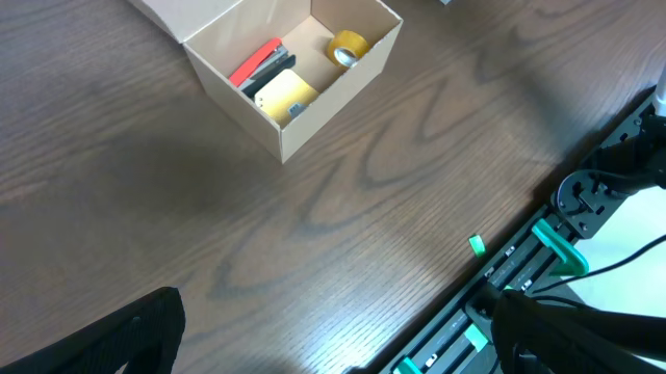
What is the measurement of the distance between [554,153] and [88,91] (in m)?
0.610

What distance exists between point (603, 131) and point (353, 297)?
0.431 m

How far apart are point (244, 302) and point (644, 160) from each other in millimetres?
470

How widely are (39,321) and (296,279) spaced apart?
0.263 m

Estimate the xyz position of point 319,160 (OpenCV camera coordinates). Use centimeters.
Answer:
(-1.9, -3.4, 42.0)

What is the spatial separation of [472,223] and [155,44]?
46.8 cm

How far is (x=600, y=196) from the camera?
415mm

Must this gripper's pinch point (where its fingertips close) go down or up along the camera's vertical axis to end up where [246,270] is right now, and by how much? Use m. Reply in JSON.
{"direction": "down", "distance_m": 0.059}

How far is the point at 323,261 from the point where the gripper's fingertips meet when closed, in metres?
0.298

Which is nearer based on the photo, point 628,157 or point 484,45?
point 628,157

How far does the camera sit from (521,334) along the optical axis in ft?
0.266

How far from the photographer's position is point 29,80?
0.404 meters

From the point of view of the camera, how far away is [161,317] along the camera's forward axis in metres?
0.085

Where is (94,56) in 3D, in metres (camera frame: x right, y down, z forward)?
(-0.305, -0.166, 0.422)

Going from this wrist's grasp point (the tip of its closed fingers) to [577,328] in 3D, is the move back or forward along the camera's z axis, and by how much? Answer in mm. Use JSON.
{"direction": "back", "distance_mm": 26}

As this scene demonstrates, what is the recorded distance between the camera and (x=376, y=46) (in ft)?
1.156

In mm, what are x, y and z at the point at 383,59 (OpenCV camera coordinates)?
(59, -158, 417)

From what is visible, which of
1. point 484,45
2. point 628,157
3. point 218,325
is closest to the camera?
point 218,325

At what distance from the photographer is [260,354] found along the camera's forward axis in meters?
0.357

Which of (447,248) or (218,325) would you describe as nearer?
(218,325)

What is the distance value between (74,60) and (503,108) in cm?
56.6

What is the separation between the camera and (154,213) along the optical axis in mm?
381

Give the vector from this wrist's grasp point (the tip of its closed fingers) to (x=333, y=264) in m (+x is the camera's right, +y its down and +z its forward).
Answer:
(-0.001, 0.055, 0.295)

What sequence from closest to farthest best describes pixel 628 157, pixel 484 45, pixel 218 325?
pixel 218 325 → pixel 628 157 → pixel 484 45

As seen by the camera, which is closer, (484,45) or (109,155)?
(109,155)

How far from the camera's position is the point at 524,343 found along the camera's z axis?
8.0 centimetres

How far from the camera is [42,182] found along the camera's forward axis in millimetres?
376
